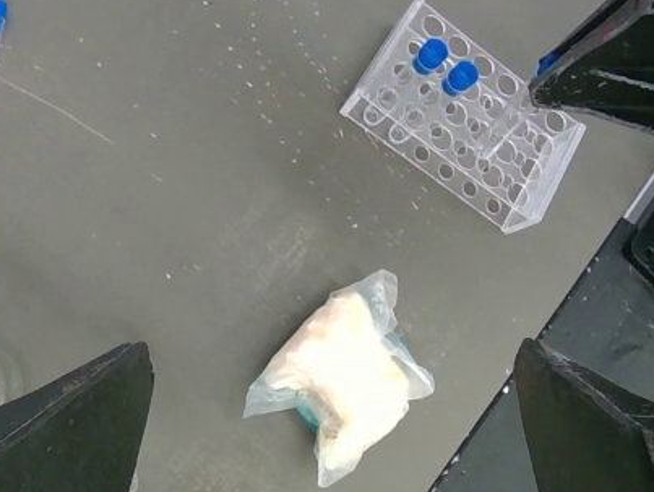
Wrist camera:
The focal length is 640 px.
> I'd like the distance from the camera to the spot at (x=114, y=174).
Approximately 0.342 m
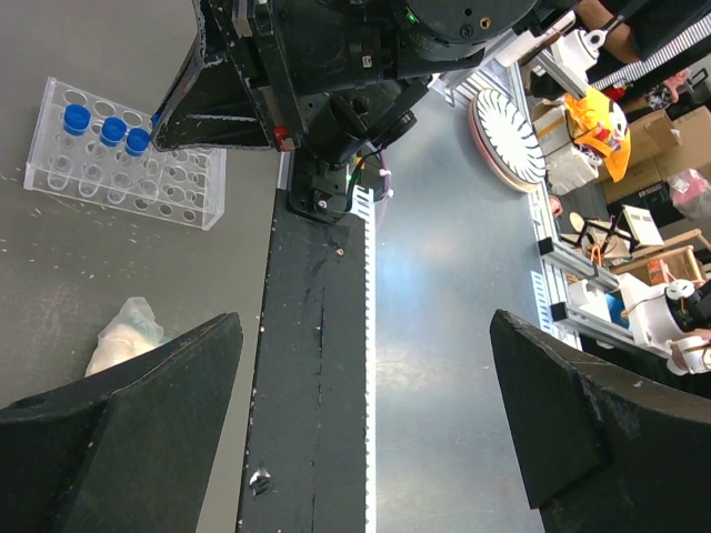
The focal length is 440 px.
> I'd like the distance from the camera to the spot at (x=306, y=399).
Approximately 0.380 m
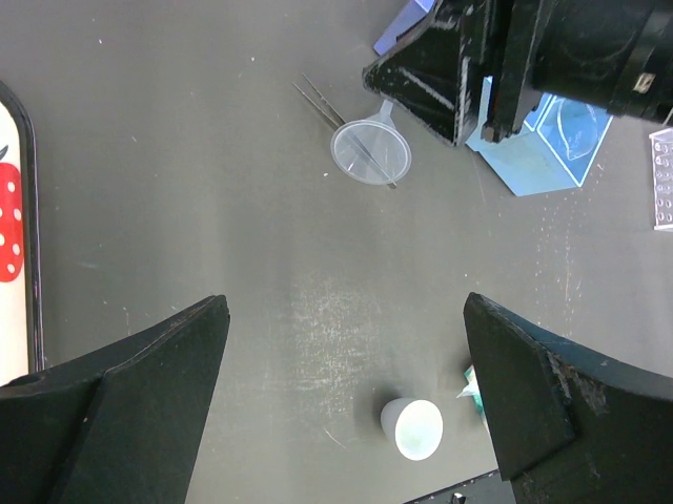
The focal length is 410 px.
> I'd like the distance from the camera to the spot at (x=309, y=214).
Approximately 0.333 m
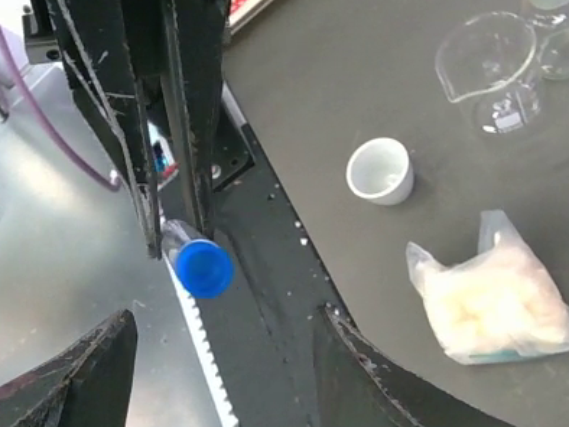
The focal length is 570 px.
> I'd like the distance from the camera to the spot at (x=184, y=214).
Approximately 0.530 m
